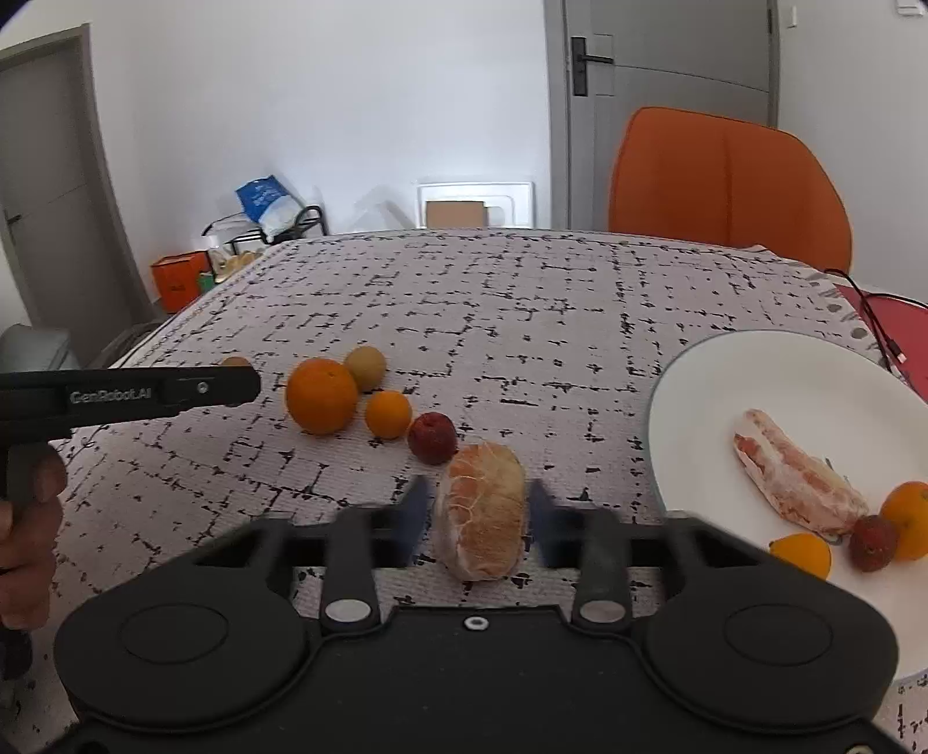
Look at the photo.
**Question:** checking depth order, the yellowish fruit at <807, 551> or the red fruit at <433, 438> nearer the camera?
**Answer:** the yellowish fruit

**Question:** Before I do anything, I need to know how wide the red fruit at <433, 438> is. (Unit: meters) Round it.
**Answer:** 0.02 m

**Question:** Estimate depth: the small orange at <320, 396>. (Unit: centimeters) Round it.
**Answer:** 21 cm

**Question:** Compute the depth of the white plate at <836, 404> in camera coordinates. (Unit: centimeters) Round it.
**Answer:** 19 cm

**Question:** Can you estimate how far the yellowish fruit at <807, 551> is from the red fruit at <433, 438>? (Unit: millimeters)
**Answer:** 171 mm

